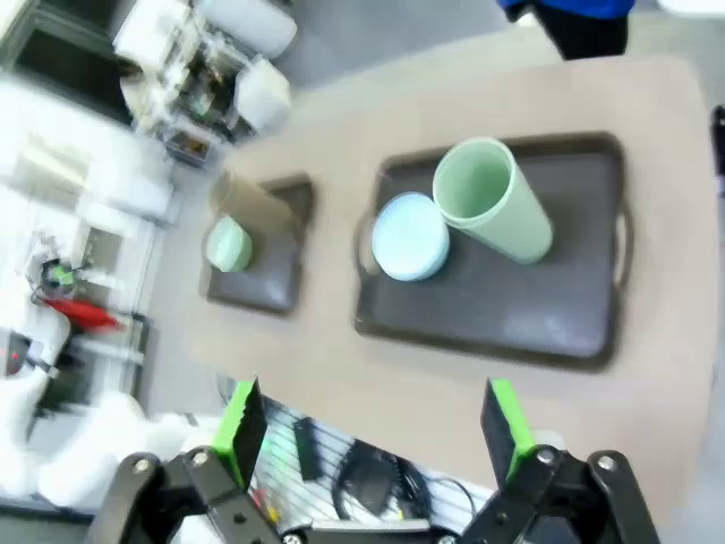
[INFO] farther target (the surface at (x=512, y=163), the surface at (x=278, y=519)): The surface at (x=278, y=519)
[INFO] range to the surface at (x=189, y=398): 276 centimetres
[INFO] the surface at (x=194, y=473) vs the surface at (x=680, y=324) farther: The surface at (x=680, y=324)
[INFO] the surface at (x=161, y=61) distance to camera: 248 centimetres
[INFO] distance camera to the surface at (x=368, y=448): 74 centimetres
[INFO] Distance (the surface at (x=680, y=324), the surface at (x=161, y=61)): 329 centimetres
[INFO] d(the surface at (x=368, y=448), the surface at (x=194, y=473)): 71 centimetres
